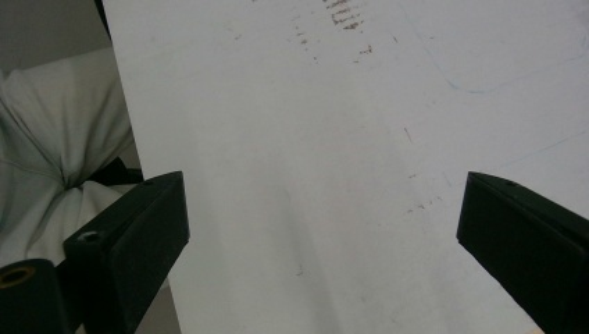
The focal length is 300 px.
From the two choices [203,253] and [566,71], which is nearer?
[203,253]

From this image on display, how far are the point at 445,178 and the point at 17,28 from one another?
1.426 metres

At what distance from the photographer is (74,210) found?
1.245 ft

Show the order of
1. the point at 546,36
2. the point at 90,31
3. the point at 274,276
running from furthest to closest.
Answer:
the point at 90,31 > the point at 546,36 > the point at 274,276

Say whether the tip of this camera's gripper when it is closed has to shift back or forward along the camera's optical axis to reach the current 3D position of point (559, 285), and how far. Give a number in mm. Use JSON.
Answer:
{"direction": "back", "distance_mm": 50}

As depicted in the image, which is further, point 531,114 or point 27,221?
point 27,221

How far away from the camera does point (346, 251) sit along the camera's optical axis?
246mm

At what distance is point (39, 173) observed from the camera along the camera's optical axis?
0.397m

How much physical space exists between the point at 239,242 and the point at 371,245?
0.108 meters

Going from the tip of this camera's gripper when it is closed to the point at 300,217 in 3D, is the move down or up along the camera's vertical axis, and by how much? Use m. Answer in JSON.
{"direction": "down", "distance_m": 0.036}

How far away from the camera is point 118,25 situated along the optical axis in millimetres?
311

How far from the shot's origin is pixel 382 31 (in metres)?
0.315

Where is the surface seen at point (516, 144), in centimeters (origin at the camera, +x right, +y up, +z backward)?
(20.6, 2.1, -27.8)

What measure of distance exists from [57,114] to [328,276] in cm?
42.6

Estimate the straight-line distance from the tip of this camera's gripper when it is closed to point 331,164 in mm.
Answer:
158

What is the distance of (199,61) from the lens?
300 mm

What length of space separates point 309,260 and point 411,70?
210 millimetres

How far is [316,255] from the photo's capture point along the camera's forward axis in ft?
0.802

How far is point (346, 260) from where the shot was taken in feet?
0.798

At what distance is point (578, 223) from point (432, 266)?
19.6cm

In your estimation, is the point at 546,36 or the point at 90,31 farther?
the point at 90,31

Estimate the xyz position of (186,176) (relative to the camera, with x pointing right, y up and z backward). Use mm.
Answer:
(-94, -8, -264)

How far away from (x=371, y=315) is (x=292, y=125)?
17.1 centimetres

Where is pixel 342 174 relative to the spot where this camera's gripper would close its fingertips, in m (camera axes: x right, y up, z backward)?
(0.034, -0.001, -0.154)

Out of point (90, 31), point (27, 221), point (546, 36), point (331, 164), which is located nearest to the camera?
point (331, 164)

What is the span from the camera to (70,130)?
42.4 centimetres

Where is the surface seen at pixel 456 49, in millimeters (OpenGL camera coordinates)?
(168, 121, -310)
